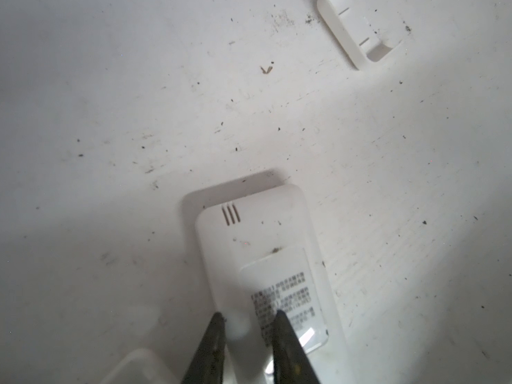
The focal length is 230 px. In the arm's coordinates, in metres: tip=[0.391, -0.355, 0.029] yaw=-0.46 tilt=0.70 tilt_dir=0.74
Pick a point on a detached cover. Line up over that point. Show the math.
Detached cover: pixel (360, 28)
Where the gripper would land: (245, 323)
Offset right in the picture ≈ 0.084 m
Offset up in the picture ≈ 0.159 m
Picture right, in the arm's axes = (cos(yaw), sin(yaw)) = (cos(-0.46), sin(-0.46)) = (0.896, -0.444)
Picture up, in the arm's axes = (-sin(yaw), cos(yaw)) = (0.444, 0.896)
Move = offset right × picture right + offset up × picture up = 0.084 × (0.896, -0.444) + 0.159 × (0.444, 0.896) = (0.146, 0.105) m
Goal = tip + move = (0.391, -0.355) + (0.146, 0.105) = (0.537, -0.250) m
Length of the move = √(0.146² + 0.105²) = 0.180 m
Lined up already (within 0.02 m)? 0.180 ≥ 0.02, so no
